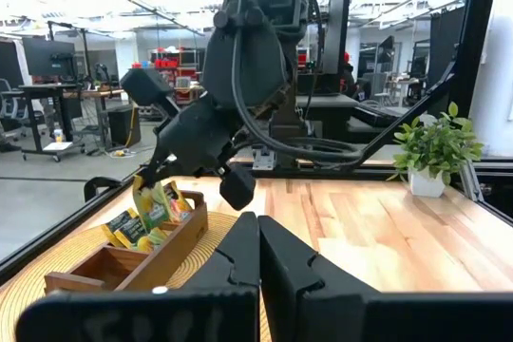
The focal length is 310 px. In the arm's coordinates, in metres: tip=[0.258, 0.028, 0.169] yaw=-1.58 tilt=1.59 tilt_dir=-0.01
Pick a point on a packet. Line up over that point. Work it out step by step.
Packet: at (151, 203)
Spot straight below the gripper: below the picture
Gap right in the picture ~ -0.120 m
Gap up in the picture ~ 0.267 m
Picture right, in the arm's axes = (cos(yaw), sin(yaw)) = (cos(-1.58), sin(-1.58)) = (-0.009, -1.000)
Picture up, in the arm's axes = (-sin(yaw), cos(yaw)) = (1.000, -0.009)
Move = gap right * picture right + gap up * picture up = -0.120 * (-0.009, -1.000) + 0.267 * (1.000, -0.009) = (0.268, 0.118) m
New position = tip + move = (0.258, 0.028) + (0.268, 0.118) = (0.526, 0.146) m
Distance to move = sqrt(0.268**2 + 0.118**2) = 0.293 m
Already lined up (within 0.02 m)? 0.293 >= 0.02, so no
